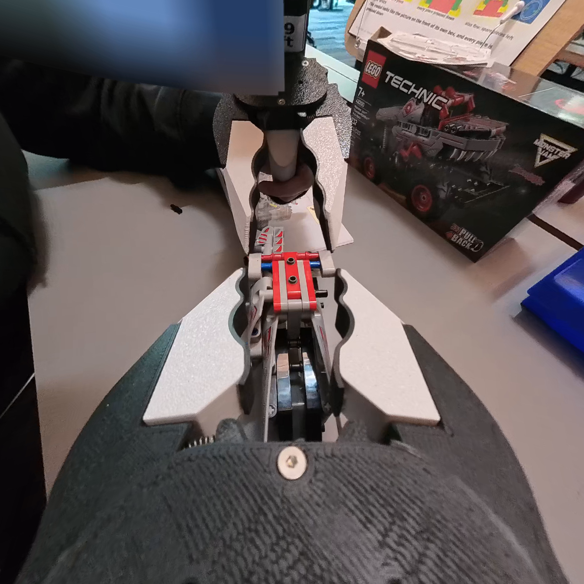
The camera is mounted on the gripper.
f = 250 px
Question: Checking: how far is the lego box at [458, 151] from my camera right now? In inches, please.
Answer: Estimated at 10.3 in.

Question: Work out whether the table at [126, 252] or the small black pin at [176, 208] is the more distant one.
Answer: The small black pin.

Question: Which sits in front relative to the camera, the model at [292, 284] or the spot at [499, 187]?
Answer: That would be the model at [292, 284].

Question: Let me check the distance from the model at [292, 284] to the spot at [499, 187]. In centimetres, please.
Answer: Straight line: 24.9 cm.

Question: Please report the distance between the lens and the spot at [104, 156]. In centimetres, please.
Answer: 31.9 cm.

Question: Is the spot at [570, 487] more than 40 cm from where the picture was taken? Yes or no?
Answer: no

